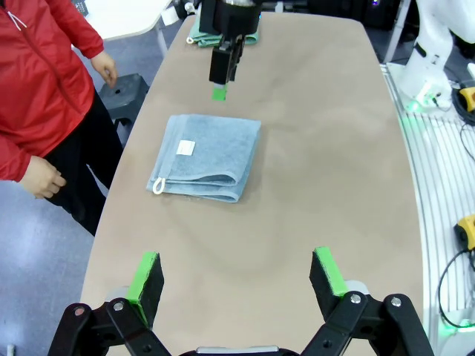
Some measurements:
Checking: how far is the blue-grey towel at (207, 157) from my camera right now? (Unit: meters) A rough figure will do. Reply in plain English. In this image, the depth of the blue-grey towel at (207, 157) is roughly 0.51 meters.
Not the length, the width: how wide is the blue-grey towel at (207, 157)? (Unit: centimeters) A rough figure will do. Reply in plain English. Width-wise, the blue-grey towel at (207, 157) comes in at 19 centimeters.
